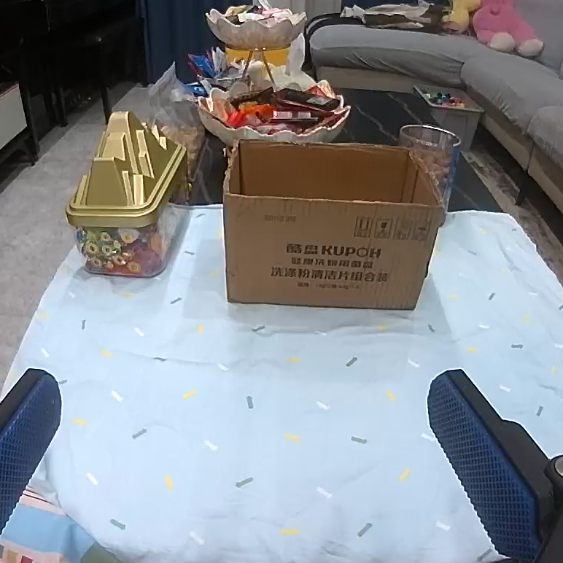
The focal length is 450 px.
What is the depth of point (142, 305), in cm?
53.6
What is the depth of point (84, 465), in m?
0.361
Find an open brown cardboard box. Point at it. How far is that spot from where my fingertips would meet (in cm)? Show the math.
Where the fingertips would meet: pixel (243, 362), depth ≈ 13.1 cm
Open brown cardboard box: pixel (327, 231), depth ≈ 46.2 cm
Forward = object depth − fingertip depth = 46.2 − 13.1 = 33.1 cm
Right of the fingertips ≈ 8.6 cm
Down from the fingertips ≈ -4.9 cm
Total distance = √(forward² + right² + down²) = √(33.1² + 8.6² + (-4.9)²) = 34.5 cm
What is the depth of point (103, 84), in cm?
207.0
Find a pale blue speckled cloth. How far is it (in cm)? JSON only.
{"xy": [308, 405], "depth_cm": 41.8}
